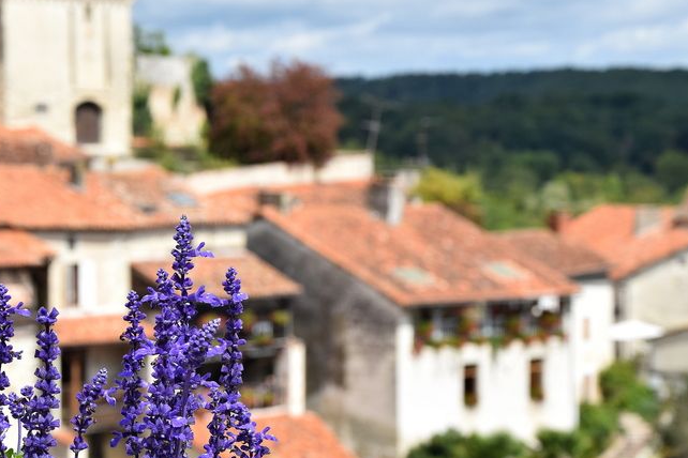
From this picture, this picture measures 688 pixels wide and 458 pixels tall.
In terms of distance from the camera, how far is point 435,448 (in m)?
39.9

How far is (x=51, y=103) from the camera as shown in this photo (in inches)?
1973

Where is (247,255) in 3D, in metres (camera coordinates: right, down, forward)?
(-2.79, 0.75, 41.19)

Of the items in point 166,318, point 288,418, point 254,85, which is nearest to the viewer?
point 166,318

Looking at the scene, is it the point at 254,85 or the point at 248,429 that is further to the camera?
the point at 254,85

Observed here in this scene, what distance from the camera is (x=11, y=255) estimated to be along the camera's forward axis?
105 ft

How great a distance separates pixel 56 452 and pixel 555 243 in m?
28.1

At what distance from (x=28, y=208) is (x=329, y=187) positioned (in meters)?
20.6

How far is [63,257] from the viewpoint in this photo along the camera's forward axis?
35.7 meters

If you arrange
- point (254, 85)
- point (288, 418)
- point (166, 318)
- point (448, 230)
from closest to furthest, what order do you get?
1. point (166, 318)
2. point (288, 418)
3. point (448, 230)
4. point (254, 85)

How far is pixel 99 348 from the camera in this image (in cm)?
3359

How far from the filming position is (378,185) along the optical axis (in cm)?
4536

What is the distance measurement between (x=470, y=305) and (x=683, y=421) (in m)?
10.3

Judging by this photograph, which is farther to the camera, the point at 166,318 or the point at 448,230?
the point at 448,230

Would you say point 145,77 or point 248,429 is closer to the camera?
point 248,429

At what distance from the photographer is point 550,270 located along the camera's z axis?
48180mm

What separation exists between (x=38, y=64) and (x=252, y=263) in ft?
48.1

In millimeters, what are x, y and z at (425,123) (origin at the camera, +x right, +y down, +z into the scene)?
(4360, -5622, 76937)

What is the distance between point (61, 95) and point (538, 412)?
795 inches

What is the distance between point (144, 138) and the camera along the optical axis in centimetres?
5812

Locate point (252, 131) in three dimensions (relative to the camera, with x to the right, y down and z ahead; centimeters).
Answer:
(-367, -393, 5748)

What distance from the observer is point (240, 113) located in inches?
2274

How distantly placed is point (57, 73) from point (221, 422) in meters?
47.9
